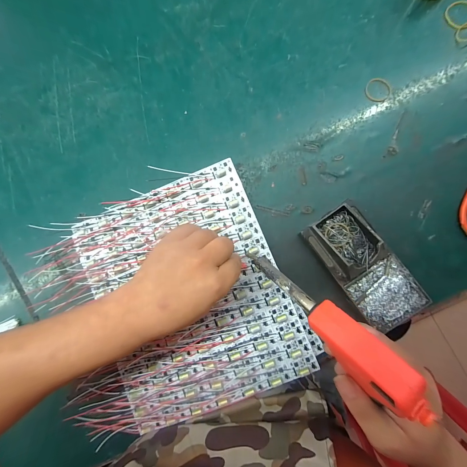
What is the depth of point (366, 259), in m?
0.27
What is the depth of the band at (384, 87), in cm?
31.3
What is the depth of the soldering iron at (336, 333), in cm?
21.1
